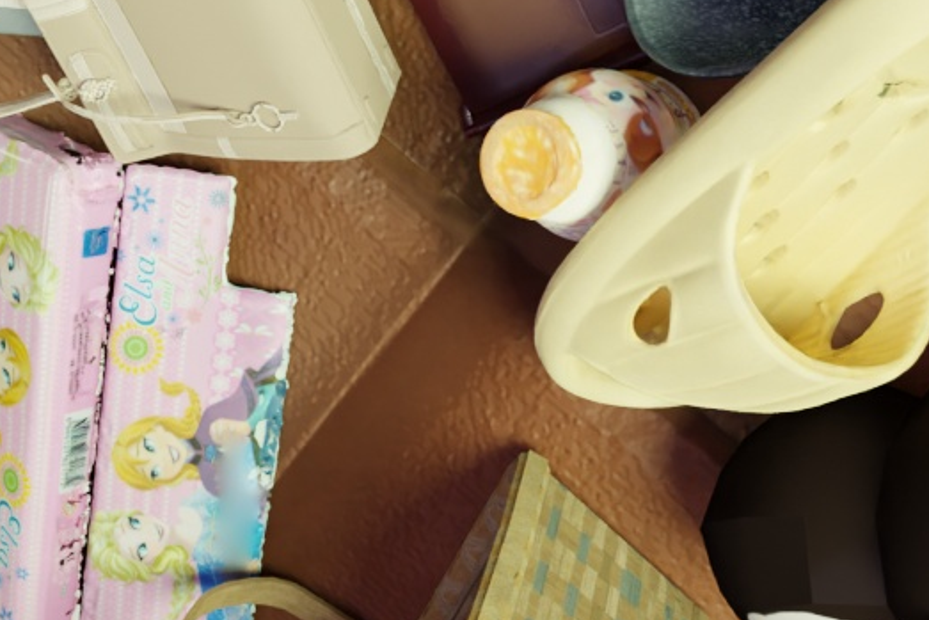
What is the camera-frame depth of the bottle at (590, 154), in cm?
57.8
